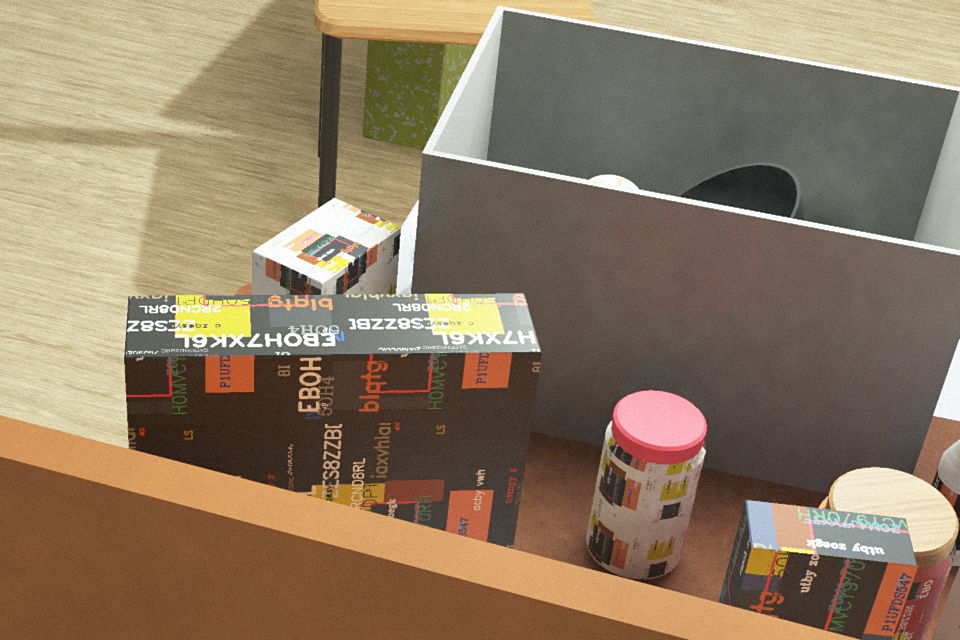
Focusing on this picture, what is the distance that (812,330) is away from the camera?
1.044m

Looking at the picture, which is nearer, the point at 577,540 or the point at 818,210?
the point at 577,540

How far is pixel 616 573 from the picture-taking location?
102.2 centimetres

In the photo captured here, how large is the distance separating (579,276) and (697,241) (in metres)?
0.088

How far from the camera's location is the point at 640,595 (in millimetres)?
507

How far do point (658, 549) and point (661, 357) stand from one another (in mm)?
148

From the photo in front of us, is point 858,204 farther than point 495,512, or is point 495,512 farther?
point 858,204

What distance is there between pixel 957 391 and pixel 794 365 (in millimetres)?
247

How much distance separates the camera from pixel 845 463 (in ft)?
3.613

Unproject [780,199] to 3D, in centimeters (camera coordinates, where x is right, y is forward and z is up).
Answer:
(23.0, 115.9, 9.2)

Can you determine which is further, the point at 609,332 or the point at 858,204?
the point at 858,204

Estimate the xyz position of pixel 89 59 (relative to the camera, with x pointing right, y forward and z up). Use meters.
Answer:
(-0.797, 3.086, 0.532)

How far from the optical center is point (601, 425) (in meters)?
1.129

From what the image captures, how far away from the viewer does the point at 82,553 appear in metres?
0.550

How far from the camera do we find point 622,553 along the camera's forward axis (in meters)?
1.010

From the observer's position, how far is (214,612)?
0.548 meters

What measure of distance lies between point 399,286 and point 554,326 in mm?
236

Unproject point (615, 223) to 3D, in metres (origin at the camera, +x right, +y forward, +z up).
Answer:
(0.092, 1.030, 0.066)

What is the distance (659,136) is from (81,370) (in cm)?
127.0

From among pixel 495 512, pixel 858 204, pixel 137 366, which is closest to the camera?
pixel 137 366

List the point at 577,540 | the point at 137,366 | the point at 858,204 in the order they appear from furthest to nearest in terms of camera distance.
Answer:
the point at 858,204 > the point at 577,540 > the point at 137,366

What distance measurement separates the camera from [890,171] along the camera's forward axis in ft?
4.078

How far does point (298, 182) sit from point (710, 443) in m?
1.763
